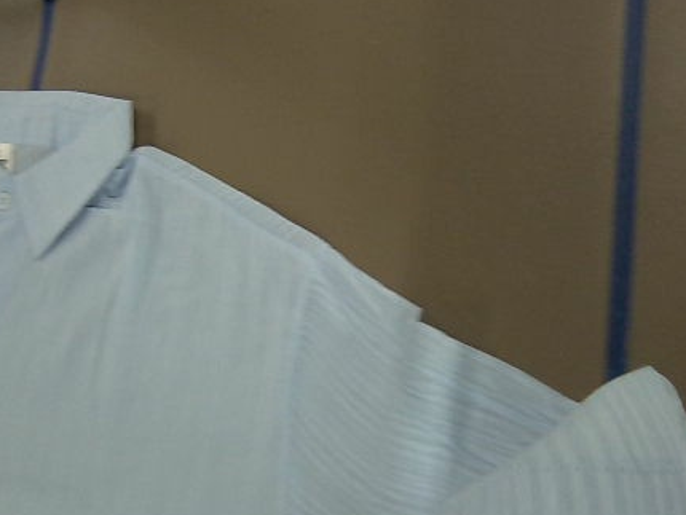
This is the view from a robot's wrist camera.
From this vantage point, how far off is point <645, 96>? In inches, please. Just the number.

14.9

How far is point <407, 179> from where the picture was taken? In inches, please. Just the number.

16.3

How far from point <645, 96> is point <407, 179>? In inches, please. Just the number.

5.1

